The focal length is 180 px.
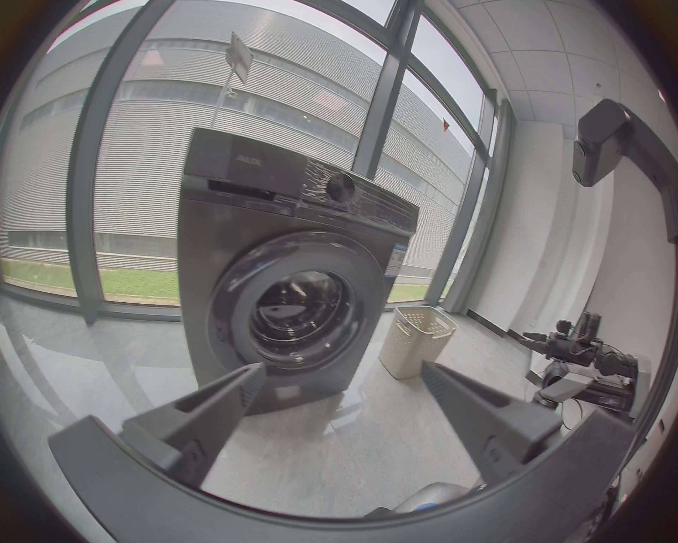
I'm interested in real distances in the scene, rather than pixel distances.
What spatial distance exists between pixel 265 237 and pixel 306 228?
8.4cm

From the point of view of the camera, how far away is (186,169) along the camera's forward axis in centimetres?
21.1

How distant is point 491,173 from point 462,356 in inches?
79.79

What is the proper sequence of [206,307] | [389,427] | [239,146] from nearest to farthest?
1. [239,146]
2. [206,307]
3. [389,427]

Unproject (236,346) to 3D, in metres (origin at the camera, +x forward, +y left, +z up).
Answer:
(0.364, 0.229, -0.169)

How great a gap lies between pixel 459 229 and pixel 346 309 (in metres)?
1.938

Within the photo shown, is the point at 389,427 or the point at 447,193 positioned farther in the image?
the point at 447,193

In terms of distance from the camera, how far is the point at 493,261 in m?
1.823

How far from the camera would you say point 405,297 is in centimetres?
187.4

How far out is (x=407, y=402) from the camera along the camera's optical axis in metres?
0.765

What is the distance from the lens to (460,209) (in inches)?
69.18

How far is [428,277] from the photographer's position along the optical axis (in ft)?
6.378

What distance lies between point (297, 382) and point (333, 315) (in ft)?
0.864

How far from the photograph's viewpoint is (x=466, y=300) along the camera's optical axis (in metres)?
2.119

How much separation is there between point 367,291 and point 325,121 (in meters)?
0.953

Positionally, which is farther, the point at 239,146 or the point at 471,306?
the point at 471,306

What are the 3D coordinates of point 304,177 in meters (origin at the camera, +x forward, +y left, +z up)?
(0.317, 0.063, 0.175)

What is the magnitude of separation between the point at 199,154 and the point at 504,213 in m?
2.671

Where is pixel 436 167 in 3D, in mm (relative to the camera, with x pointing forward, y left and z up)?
(1347, -855, 896)

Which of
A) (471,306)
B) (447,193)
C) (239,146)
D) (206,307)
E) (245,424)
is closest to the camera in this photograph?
(239,146)

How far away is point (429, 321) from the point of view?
1120 millimetres

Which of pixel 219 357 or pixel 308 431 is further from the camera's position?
pixel 308 431

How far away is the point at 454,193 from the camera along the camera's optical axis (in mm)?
1630
